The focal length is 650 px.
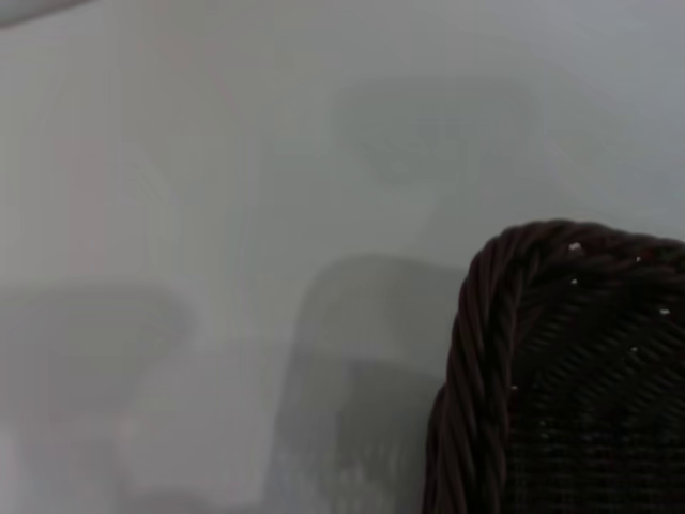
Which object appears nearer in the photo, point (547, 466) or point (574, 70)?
point (547, 466)

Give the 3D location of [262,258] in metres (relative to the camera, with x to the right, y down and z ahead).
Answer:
(-0.030, -0.001, 0.273)

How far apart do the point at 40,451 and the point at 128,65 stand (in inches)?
6.66

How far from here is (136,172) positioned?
27.8 cm

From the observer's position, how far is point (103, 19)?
1.000 ft

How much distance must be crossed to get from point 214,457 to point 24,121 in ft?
0.53

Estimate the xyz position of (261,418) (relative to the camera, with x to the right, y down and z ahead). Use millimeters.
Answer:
(-28, 59, 245)

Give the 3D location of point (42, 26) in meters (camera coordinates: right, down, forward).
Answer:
(-0.132, -0.106, 0.298)

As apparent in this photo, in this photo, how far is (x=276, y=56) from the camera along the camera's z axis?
31.4 cm

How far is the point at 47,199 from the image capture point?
267 mm

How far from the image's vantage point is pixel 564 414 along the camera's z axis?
0.823 ft

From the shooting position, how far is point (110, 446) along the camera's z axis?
0.764 feet

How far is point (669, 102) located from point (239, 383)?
0.27 metres

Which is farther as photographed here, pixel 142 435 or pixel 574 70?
pixel 574 70

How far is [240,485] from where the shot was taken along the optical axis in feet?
0.77

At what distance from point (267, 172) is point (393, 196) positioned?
58 millimetres

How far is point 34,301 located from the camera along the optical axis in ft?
0.82

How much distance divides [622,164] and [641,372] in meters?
0.12

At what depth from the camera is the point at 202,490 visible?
9.10 inches

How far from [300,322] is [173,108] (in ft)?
0.37
